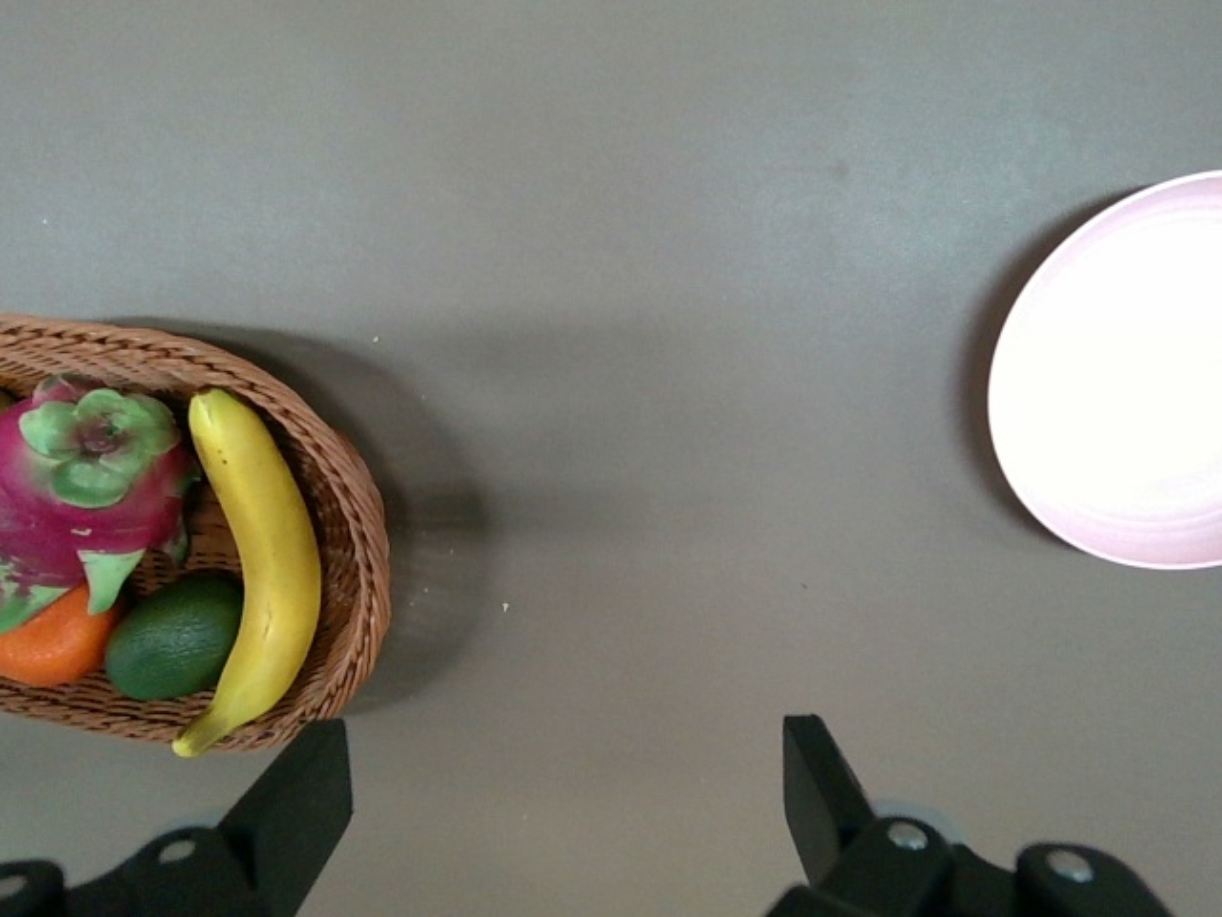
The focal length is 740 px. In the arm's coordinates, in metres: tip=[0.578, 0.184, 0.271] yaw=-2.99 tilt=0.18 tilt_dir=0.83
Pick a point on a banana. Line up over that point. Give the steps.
Banana: pixel (258, 564)
Where the gripper would land: (657, 459)
Error right in the picture ≈ -0.217 m
Error up in the picture ≈ -0.052 m
Picture right, in the arm's axes = (cos(yaw), sin(yaw)) = (cos(-2.99), sin(-2.99)) = (-0.989, -0.151)
Picture up, in the arm's axes = (-sin(yaw), cos(yaw)) = (0.151, -0.989)
Move = error right × picture right + error up × picture up = -0.217 × (-0.989, -0.151) + (-0.052) × (0.151, -0.989) = (0.207, 0.084) m
New position = tip + move = (0.578, 0.184) + (0.207, 0.084) = (0.785, 0.268) m
Distance to move = √(0.207² + 0.084²) = 0.223 m
Lined up before the move (within 0.02 m)? 0.223 ≥ 0.02, so no
